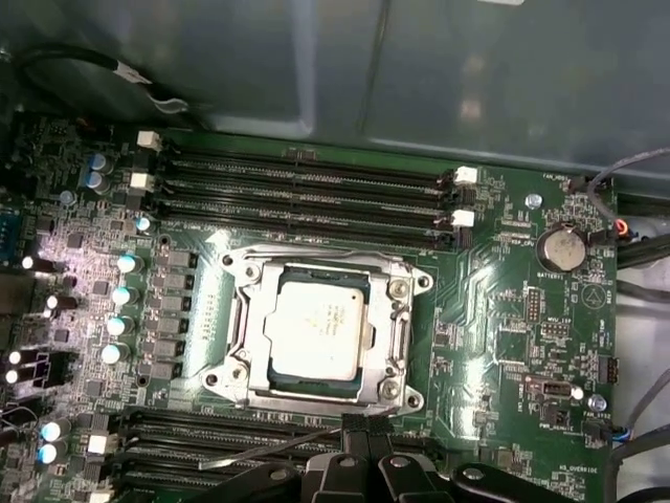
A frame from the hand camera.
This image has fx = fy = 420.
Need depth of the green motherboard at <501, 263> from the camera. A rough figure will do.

roughly 8 inches

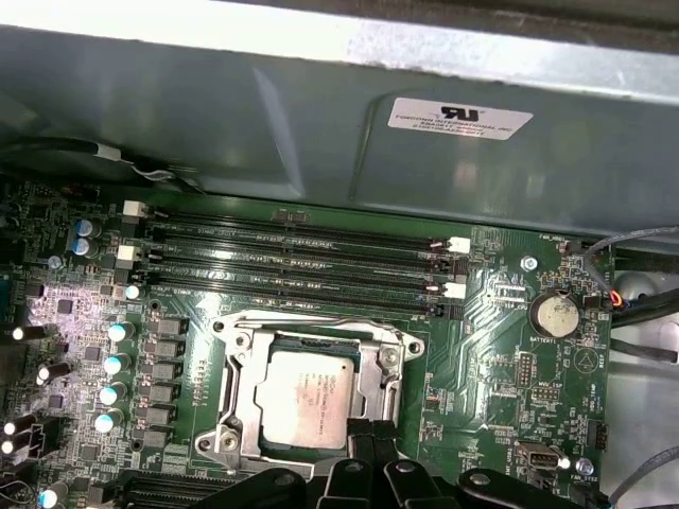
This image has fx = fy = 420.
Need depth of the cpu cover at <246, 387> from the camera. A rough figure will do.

roughly 8 inches

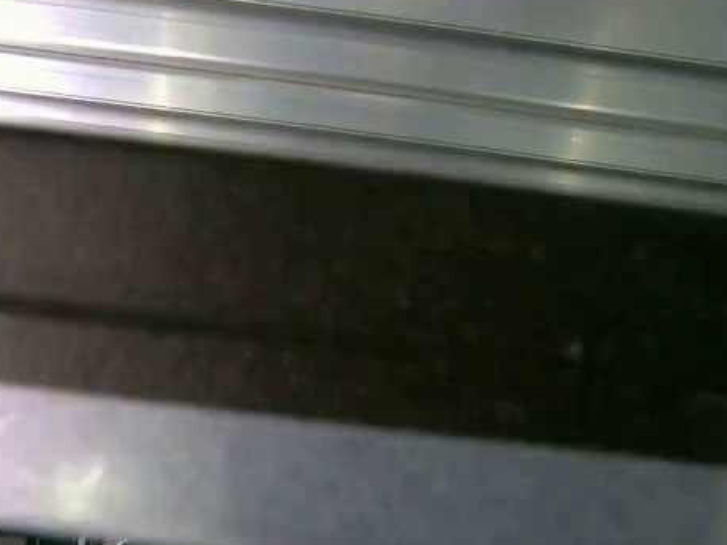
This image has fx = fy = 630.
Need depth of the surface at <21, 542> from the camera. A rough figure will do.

roughly 6 inches

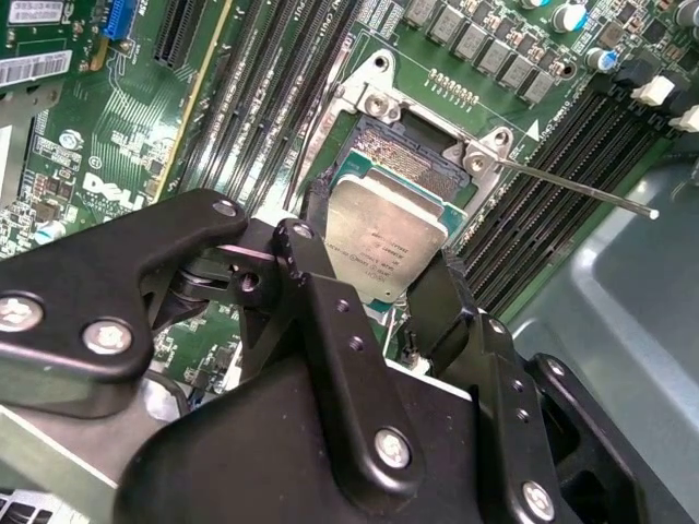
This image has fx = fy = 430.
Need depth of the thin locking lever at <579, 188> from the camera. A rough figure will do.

roughly 5 inches

